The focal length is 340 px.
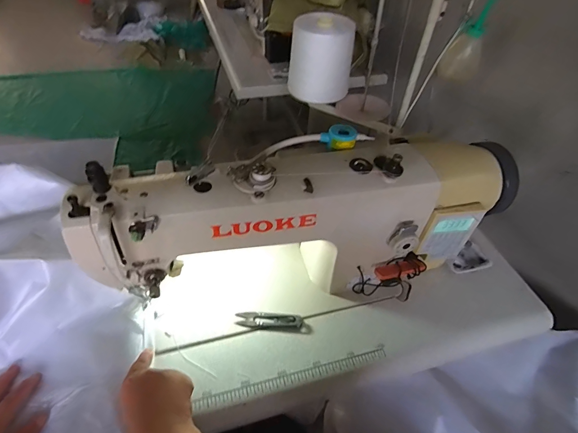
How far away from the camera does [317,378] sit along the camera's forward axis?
0.473 meters

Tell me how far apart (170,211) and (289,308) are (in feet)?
0.877

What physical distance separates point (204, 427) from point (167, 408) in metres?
0.094

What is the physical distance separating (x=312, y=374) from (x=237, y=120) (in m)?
2.106

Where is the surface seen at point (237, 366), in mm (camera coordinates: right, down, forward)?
(-72, 209, 473)

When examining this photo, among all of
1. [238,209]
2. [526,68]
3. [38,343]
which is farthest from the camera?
[526,68]

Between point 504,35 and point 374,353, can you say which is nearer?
point 374,353

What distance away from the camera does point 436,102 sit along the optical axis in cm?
101.7

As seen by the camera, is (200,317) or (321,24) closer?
(200,317)

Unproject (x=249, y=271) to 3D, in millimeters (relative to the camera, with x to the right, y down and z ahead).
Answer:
(-67, 94, 582)

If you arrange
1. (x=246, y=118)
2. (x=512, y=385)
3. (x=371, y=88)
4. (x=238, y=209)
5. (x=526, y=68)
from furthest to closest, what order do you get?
(x=246, y=118), (x=371, y=88), (x=526, y=68), (x=512, y=385), (x=238, y=209)

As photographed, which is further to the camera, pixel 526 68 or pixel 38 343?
pixel 526 68

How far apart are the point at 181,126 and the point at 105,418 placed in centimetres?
243.6

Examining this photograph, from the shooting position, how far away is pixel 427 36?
0.665 m

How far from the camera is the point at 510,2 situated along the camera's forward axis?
809 mm

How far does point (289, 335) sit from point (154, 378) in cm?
19.3

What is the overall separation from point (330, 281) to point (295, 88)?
0.511 m

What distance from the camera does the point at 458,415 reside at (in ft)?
1.961

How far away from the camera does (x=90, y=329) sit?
48.7 cm

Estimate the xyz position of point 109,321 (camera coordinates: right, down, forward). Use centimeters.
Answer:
(-26.3, 15.4, 49.6)

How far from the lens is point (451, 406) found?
1.996ft

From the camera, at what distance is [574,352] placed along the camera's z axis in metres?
0.660

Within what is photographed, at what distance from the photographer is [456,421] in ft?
1.960
